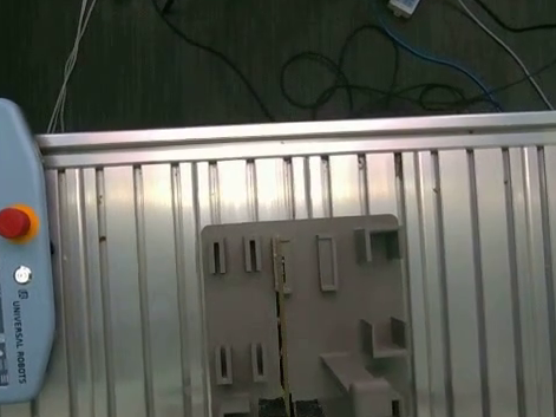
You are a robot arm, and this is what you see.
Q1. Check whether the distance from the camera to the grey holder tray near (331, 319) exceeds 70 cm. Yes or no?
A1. No

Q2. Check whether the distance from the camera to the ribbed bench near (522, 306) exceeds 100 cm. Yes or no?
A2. No

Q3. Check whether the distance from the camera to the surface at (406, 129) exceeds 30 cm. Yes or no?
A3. Yes

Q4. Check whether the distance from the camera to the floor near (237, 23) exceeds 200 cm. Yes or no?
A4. No

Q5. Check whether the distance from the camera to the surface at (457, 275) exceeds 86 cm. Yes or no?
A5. No

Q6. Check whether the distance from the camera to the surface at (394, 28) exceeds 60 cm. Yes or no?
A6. Yes

